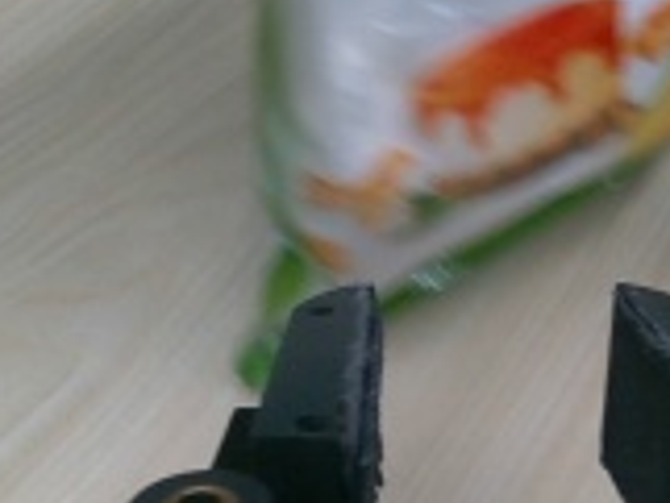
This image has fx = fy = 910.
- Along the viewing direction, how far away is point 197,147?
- 250 millimetres.
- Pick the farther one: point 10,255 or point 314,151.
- Point 10,255.
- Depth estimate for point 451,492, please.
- 179 millimetres.
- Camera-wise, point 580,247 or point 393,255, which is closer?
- Point 393,255.
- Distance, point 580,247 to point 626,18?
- 68 millimetres.
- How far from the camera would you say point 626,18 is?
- 174 millimetres.
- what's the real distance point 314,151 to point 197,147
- 88 millimetres.
